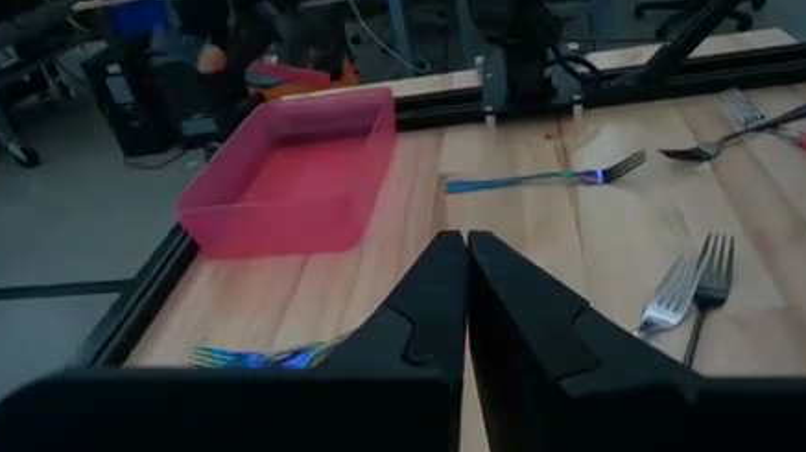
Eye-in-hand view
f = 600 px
What's the distance from my viewpoint to the dark fork @ (716, 259), in cm? Format: JSON
Answer:
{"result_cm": 46.3}
For alignment with the dark fork @ (716, 259), is a rightward move of the end effector required? Format: JSON
Answer:
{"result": true}
